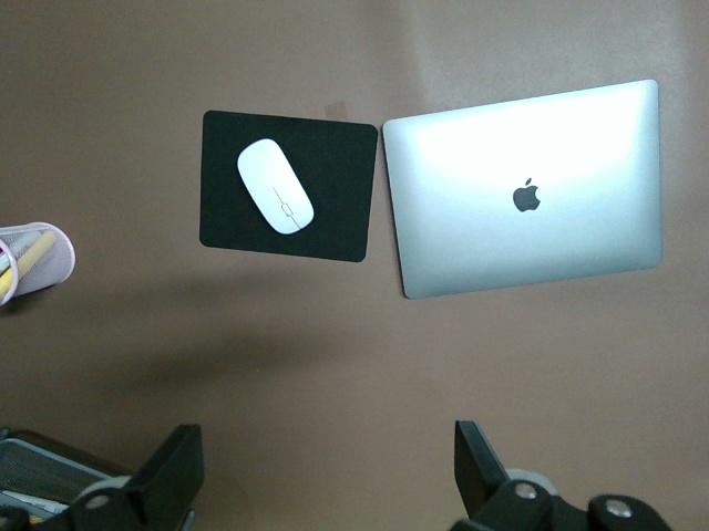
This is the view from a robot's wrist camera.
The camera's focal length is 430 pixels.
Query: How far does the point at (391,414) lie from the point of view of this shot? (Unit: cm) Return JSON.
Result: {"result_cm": 56.0}
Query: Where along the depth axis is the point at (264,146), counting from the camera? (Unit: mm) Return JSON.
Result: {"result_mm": 490}
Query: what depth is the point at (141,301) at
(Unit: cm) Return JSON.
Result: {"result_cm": 54.9}
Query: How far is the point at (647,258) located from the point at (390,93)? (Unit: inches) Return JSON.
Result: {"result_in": 14.0}
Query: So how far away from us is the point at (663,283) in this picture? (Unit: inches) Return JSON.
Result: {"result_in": 20.0}
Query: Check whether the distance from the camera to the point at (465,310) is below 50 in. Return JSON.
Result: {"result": true}
